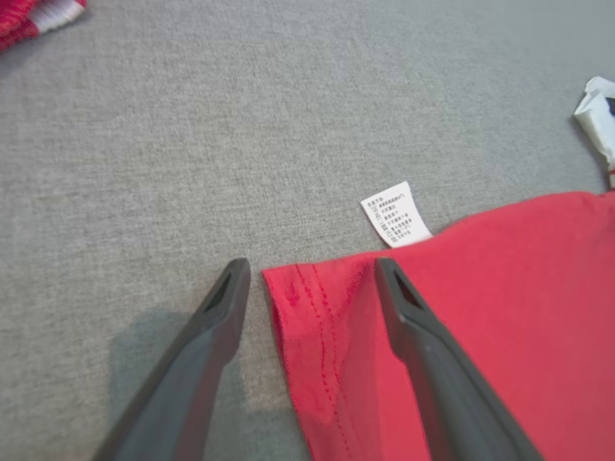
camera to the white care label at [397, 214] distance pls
14.3 cm
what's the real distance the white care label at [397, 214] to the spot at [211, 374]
10.3 cm
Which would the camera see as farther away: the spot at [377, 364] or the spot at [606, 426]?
the spot at [606, 426]
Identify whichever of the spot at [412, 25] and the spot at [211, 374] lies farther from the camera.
the spot at [412, 25]
